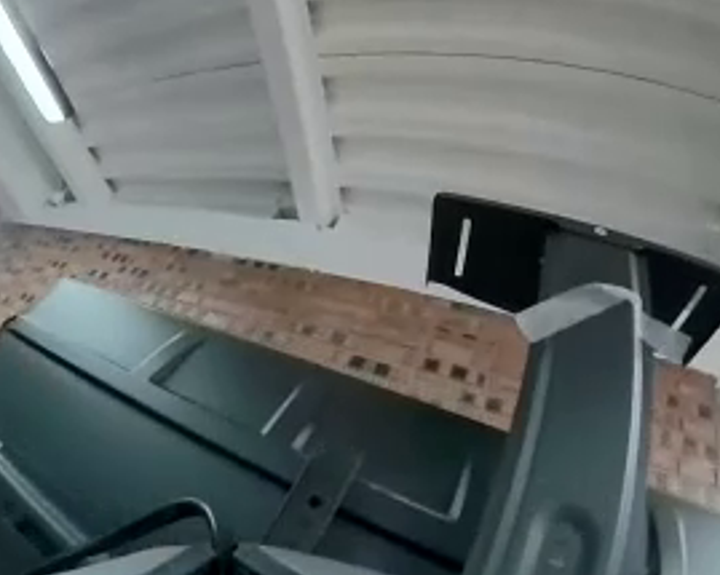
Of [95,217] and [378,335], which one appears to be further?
[95,217]

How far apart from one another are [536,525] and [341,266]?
51.91 inches

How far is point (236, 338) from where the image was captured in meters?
0.377

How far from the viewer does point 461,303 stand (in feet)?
4.228

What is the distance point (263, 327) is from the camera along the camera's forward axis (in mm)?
1231

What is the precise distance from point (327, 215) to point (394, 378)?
0.789m

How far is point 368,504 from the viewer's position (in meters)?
0.242

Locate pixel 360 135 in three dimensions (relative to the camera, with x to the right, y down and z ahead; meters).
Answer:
(0.014, -0.538, 1.444)

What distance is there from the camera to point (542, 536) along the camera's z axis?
14.5 centimetres

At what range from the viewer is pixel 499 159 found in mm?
1318

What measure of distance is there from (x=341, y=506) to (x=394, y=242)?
4.456 feet

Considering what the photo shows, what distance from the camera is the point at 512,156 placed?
4.251 feet

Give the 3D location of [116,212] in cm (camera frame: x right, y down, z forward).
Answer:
(-128.7, -45.2, 193.1)

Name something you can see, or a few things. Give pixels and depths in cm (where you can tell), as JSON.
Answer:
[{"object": "thin black cable", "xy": [84, 544]}, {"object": "screen stand", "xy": [574, 458], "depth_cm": 16.8}]

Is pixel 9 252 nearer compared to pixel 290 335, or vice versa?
pixel 290 335

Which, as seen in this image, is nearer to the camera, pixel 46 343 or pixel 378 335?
pixel 46 343

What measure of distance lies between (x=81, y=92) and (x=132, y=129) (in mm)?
357

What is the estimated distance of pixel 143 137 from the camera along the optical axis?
1.747 meters
